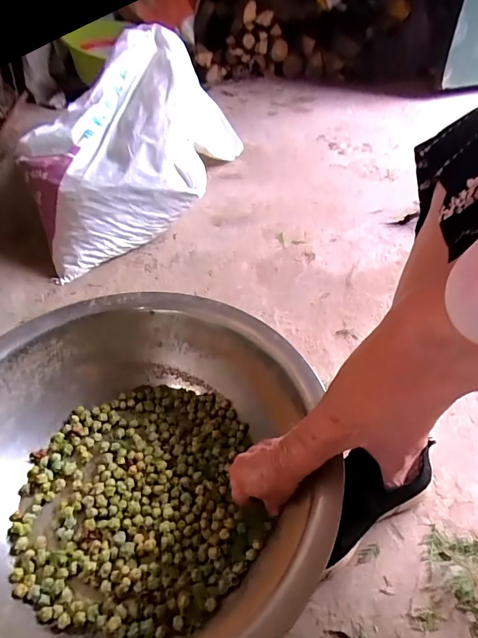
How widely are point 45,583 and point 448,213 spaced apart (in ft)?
1.785

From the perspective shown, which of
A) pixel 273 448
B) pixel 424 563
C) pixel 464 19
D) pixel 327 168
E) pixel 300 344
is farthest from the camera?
pixel 464 19

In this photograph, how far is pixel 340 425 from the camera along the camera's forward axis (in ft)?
1.174

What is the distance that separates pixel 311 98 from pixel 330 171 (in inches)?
29.68

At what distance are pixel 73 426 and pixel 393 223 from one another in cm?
86.9

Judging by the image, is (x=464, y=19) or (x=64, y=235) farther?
(x=464, y=19)

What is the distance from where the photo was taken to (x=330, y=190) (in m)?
1.142

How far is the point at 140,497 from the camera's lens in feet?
1.660

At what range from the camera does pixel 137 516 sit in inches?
19.14

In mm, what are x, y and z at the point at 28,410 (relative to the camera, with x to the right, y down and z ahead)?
(-292, 127, 546)

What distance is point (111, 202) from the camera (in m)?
0.823

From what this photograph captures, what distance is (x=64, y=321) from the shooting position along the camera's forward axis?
0.550m

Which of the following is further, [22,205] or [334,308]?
[22,205]

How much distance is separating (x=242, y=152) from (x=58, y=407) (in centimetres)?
101.3

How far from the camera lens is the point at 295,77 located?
2.143 metres

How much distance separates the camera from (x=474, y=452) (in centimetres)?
56.5

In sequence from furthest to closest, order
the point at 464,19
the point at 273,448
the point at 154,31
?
the point at 464,19, the point at 154,31, the point at 273,448

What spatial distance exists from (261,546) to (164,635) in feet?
0.421

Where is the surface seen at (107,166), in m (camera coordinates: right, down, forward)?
(-0.281, -0.327, 0.846)

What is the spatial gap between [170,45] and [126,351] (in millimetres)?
936

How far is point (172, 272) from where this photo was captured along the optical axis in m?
0.851

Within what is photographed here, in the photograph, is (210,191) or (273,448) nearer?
(273,448)

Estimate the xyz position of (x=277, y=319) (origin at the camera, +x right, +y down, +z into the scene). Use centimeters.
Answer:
(7.4, 0.2, 76.1)
